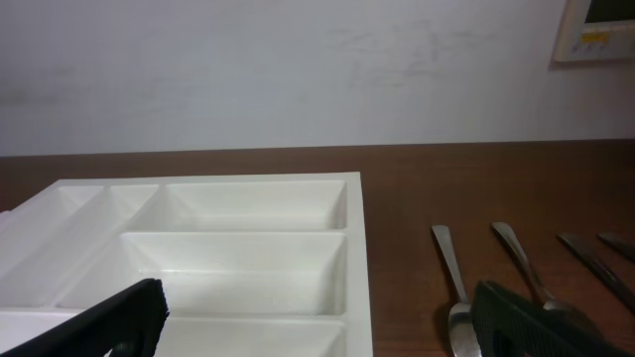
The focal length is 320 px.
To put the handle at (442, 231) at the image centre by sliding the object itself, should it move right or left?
Left.
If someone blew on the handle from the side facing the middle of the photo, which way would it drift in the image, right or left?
Right.
